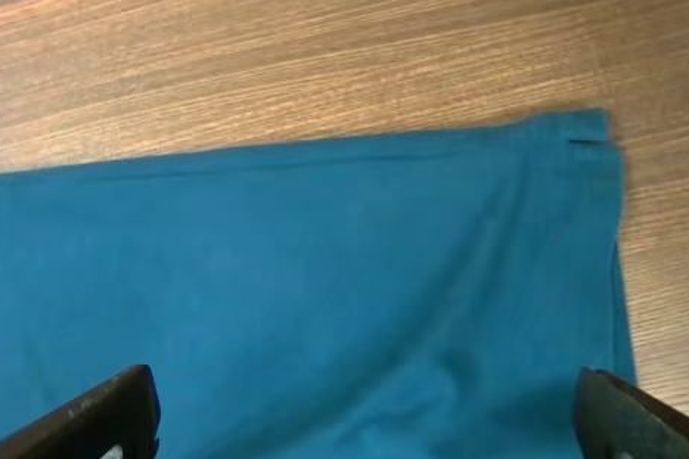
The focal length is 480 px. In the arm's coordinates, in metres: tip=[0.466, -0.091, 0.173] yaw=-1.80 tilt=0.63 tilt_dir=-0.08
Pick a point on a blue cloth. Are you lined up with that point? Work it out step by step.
Blue cloth: at (356, 288)
Spot straight below the gripper: (411, 336)
Error right in the picture ≈ -0.032 m
Error up in the picture ≈ 0.027 m
Picture right, in the arm's axes = (cos(yaw), sin(yaw)) = (cos(-1.80), sin(-1.80)) = (-0.227, -0.974)
Picture up, in the arm's axes = (-sin(yaw), cos(yaw)) = (0.974, -0.227)
Move = error right × picture right + error up × picture up = -0.032 × (-0.227, -0.974) + 0.027 × (0.974, -0.227) = (0.034, 0.025) m
New position = tip + move = (0.466, -0.091) + (0.034, 0.025) = (0.500, -0.066) m
Distance to move = √(0.034² + 0.025²) = 0.042 m
Lined up (within 0.02 m)? 0.042 ≥ 0.02, so no
